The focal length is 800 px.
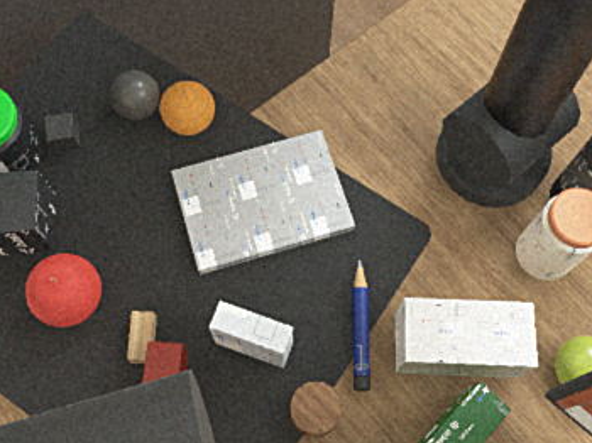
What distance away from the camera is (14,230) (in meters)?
0.814

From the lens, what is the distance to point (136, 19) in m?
1.207

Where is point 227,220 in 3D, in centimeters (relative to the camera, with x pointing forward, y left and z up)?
(88.1, 7.5, 0.1)

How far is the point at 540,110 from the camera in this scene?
2.430ft

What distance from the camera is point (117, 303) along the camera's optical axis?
2.839 feet

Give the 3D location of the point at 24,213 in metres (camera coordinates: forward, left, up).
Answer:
(0.819, 0.277, 0.008)

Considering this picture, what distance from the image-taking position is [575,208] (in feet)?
2.544

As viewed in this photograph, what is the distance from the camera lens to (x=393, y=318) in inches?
34.08

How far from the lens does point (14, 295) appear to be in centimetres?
86.7

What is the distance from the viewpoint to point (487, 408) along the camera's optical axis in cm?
74.4

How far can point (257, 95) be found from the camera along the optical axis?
171.9 centimetres

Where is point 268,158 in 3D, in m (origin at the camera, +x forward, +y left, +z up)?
(0.906, 0.032, 0.072)
